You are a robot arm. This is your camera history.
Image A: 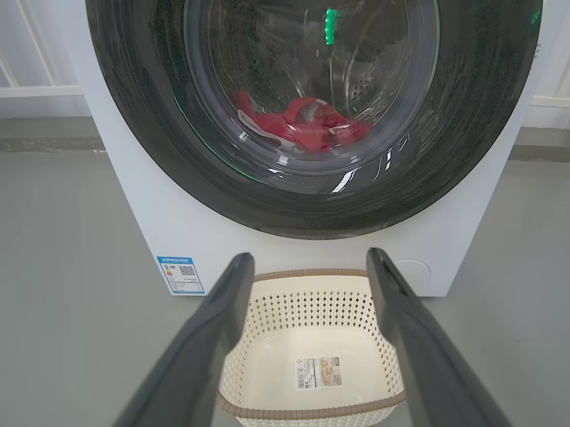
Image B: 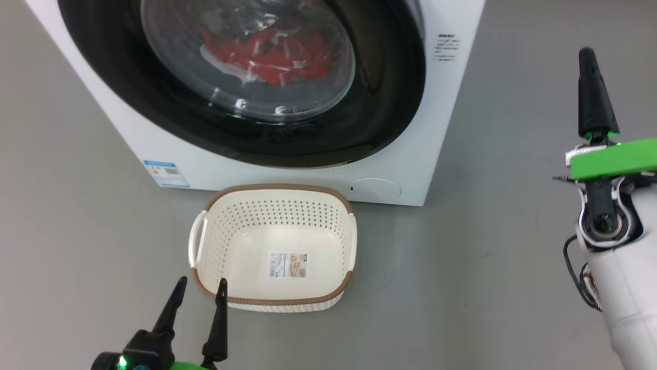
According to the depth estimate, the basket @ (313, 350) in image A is 511 mm from the camera.
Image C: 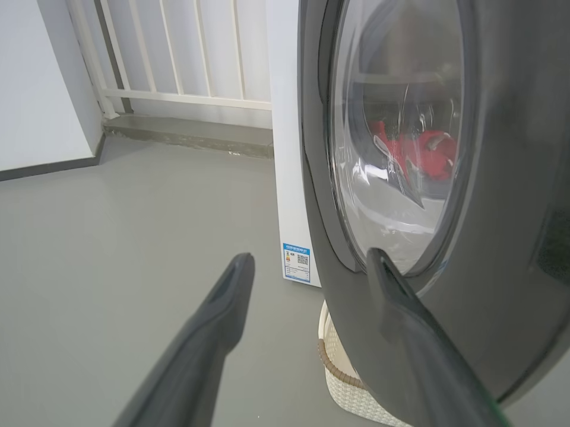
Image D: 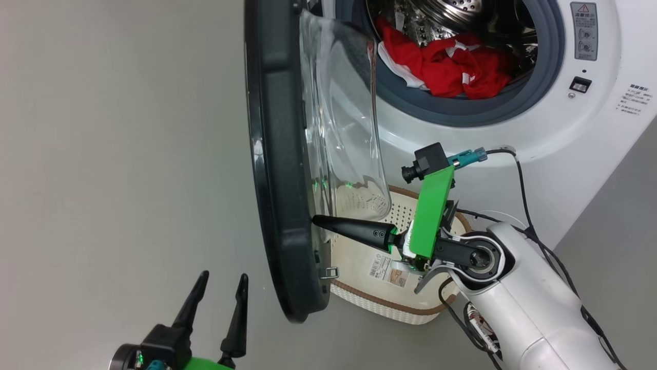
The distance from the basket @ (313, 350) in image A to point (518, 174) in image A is 997 mm.
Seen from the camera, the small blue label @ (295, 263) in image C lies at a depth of 658 mm.
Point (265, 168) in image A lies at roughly 413 mm from the camera.
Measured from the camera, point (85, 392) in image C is 518 mm away.
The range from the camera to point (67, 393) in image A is 489 mm.
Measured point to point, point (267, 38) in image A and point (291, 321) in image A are 472 mm apart.
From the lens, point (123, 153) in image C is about 1442 mm away.
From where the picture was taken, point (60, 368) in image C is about 561 mm away.
